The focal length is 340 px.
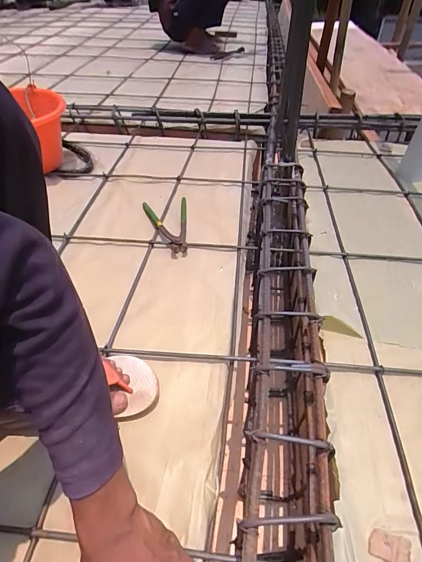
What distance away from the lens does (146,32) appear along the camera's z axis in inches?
82.60

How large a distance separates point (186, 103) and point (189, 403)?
1.225m

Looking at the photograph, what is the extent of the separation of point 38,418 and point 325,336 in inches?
17.23

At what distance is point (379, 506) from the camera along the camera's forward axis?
0.402m

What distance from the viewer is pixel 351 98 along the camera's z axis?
4.036 ft

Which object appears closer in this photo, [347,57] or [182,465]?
[182,465]

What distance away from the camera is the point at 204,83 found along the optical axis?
147.1cm

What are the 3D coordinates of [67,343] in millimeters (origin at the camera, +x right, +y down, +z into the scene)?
(-102, 44, 246)

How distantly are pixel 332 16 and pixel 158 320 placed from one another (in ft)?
8.537

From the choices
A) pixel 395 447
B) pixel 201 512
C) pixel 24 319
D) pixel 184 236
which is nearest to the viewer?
pixel 24 319

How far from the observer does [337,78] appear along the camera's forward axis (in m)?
1.623

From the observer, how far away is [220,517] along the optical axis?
23.38 inches

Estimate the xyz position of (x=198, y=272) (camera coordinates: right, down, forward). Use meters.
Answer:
(-0.026, -0.017, 0.683)

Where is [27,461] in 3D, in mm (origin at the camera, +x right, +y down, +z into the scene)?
(-236, 232, 449)

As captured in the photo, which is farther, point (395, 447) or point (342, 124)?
point (342, 124)

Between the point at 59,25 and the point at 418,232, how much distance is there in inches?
96.63

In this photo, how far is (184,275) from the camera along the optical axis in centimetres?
68.0

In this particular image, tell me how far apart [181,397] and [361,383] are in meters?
0.264

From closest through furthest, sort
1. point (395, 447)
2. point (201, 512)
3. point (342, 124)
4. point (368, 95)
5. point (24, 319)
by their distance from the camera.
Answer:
point (24, 319)
point (201, 512)
point (395, 447)
point (342, 124)
point (368, 95)

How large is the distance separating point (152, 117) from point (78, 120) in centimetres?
25.8

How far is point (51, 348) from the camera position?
239mm

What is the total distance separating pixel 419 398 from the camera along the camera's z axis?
0.483 meters

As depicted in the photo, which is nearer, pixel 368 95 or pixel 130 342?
pixel 130 342
